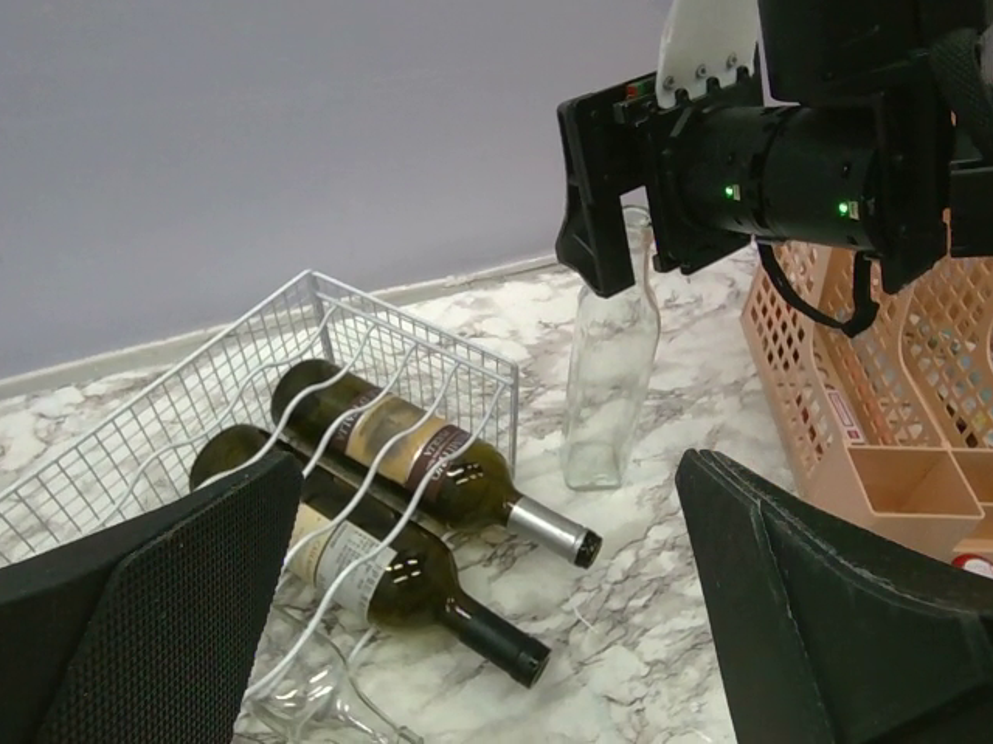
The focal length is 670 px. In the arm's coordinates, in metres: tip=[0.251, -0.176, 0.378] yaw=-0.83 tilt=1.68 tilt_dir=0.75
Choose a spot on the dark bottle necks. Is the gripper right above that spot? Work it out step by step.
Dark bottle necks: at (511, 644)
Where the gripper would land: below the image
Error right in the image: about 0.018 m
Error up in the image: about 0.103 m
Image right, in the arm's axes = (cos(yaw), sin(yaw)) = (cos(-0.83), sin(-0.83)) = (0.675, -0.738)
Image up, in the arm's axes = (-sin(yaw), cos(yaw)) = (0.738, 0.675)
Move = error right * image right + error up * image up = 0.018 * (0.675, -0.738) + 0.103 * (0.738, 0.675) = (0.088, 0.056) m
Goal = tip + move = (0.251, -0.176) + (0.088, 0.056) = (0.339, -0.120) m
Length of the move = sqrt(0.088^2 + 0.056^2) = 0.104 m
Lined up (within 0.02 m)? 0.104 >= 0.02, so no
